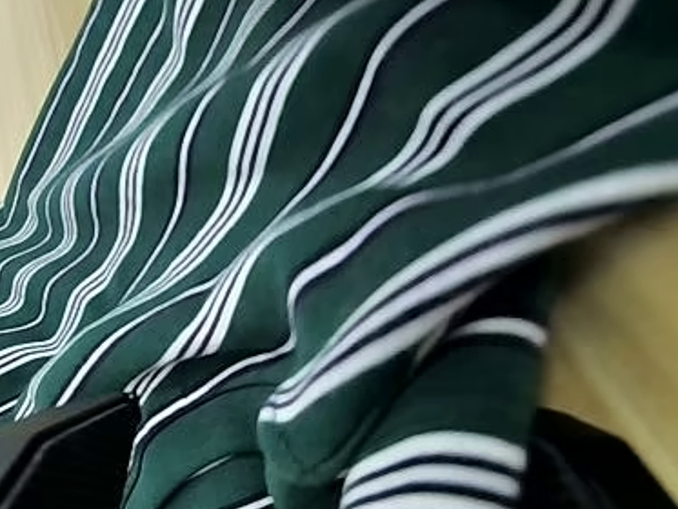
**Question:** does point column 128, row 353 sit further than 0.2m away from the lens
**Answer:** Nope

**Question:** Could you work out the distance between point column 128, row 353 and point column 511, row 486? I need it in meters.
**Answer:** ~0.108m

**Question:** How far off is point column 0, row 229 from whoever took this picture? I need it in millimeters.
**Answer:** ~247mm

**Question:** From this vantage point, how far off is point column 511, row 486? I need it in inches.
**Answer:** ~2.8in

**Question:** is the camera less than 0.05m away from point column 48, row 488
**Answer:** Nope

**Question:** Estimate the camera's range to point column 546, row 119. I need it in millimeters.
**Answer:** ~98mm

